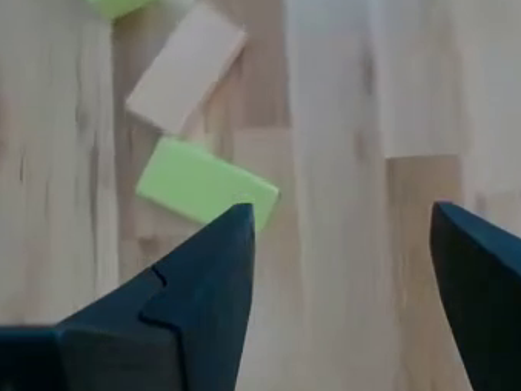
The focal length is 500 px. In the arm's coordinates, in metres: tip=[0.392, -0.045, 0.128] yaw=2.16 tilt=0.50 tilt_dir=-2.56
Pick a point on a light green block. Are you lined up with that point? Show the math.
Light green block: pixel (203, 185)
Where the gripper would land: (321, 216)
Error right in the picture ≈ -0.057 m
Error up in the picture ≈ 0.014 m
Picture right, in the arm's axes = (cos(yaw), sin(yaw)) = (cos(2.16), sin(2.16)) = (-0.556, 0.831)
Picture up, in the arm's axes = (-sin(yaw), cos(yaw)) = (-0.831, -0.556)
Move = error right · picture right + error up · picture up = -0.057 · (-0.556, 0.831) + 0.014 · (-0.831, -0.556) = (0.020, -0.055) m
Goal = tip + move = (0.392, -0.045) + (0.020, -0.055) = (0.412, -0.100) m
Distance to move = √(0.020² + (-0.055)²) = 0.059 m
Lined up (within 0.02 m)? 0.059 ≥ 0.02, so no
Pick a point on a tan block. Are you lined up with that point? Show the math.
Tan block: pixel (186, 68)
Where the gripper would land: (321, 216)
Error right in the picture ≈ -0.066 m
Error up in the picture ≈ 0.071 m
Picture right, in the arm's axes = (cos(yaw), sin(yaw)) = (cos(2.16), sin(2.16)) = (-0.556, 0.831)
Picture up, in the arm's axes = (-sin(yaw), cos(yaw)) = (-0.831, -0.556)
Move = error right · picture right + error up · picture up = -0.066 · (-0.556, 0.831) + 0.071 · (-0.831, -0.556) = (-0.022, -0.094) m
Goal = tip + move = (0.392, -0.045) + (-0.022, -0.094) = (0.370, -0.139) m
Distance to move = √((-0.022)² + (-0.094)²) = 0.097 m
Lined up (within 0.02 m)? 0.097 ≥ 0.02, so no
